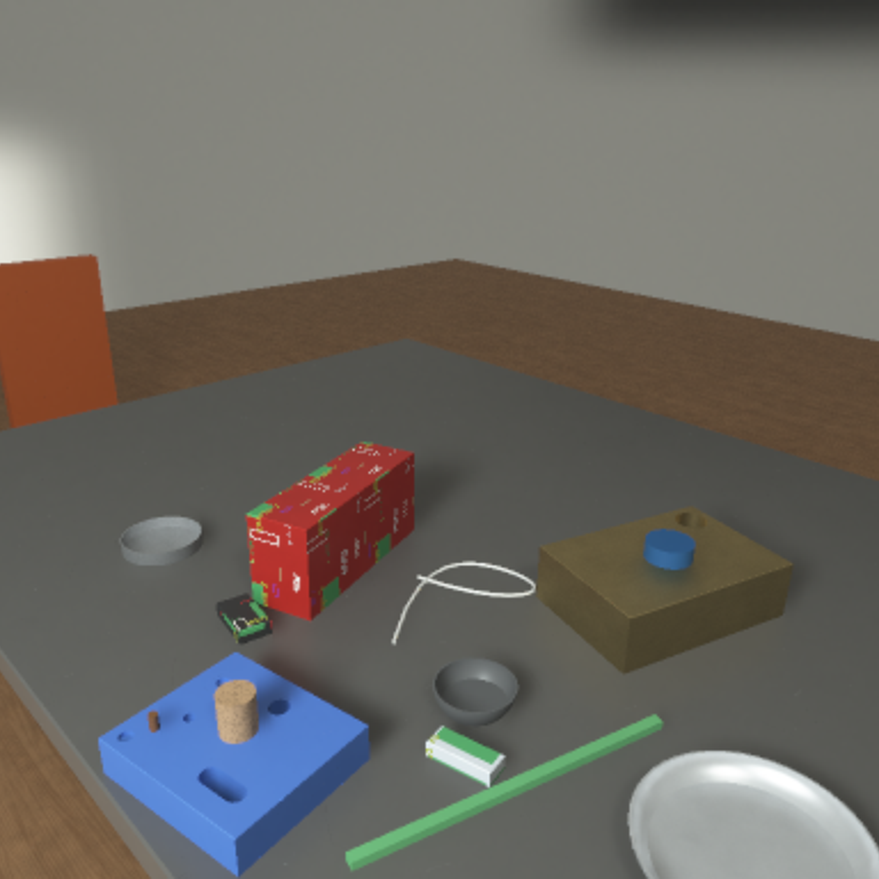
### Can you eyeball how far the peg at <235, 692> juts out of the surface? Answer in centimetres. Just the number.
3.1

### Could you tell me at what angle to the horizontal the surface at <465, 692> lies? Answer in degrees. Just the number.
1

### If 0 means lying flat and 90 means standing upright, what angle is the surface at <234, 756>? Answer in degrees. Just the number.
0

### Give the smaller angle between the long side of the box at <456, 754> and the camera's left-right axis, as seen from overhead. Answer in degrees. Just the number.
34

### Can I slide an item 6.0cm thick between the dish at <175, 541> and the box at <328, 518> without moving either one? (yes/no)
Yes

